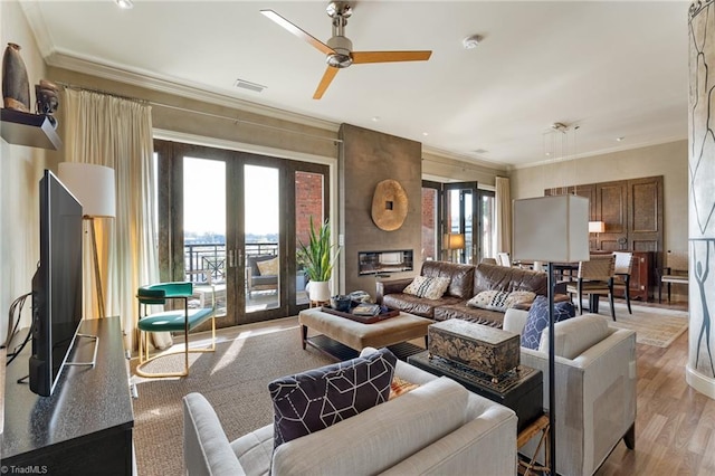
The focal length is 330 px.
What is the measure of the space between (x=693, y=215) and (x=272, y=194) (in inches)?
175

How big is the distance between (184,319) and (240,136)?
2419 millimetres

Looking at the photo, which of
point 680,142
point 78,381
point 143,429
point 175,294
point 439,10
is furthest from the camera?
point 680,142

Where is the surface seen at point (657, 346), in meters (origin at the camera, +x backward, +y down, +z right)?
(-3.55, 1.17, 3.22)

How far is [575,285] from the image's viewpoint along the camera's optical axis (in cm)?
483

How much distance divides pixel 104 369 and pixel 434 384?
1447 millimetres

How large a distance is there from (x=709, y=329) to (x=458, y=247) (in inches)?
148

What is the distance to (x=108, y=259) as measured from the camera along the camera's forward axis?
10.6 feet

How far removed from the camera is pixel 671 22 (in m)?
2.69

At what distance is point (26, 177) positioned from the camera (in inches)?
96.1

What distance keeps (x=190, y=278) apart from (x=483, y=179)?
652 cm

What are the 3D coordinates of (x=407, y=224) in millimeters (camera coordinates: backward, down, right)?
(-5953, -252, 896)

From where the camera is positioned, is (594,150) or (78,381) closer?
(78,381)

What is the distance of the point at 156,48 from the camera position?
300 centimetres

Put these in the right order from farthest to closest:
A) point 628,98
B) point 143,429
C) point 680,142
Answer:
point 680,142
point 628,98
point 143,429

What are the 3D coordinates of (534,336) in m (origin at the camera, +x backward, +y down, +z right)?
(-1.95, 0.58, 1.05)

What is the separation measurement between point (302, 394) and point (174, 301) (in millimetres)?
3525

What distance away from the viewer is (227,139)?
4.16m

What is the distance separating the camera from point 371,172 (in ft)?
17.8

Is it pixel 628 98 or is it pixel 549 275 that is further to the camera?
pixel 628 98

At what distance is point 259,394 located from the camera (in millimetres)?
2535

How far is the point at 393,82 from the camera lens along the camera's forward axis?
12.1 feet

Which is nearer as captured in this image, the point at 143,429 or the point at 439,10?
the point at 143,429
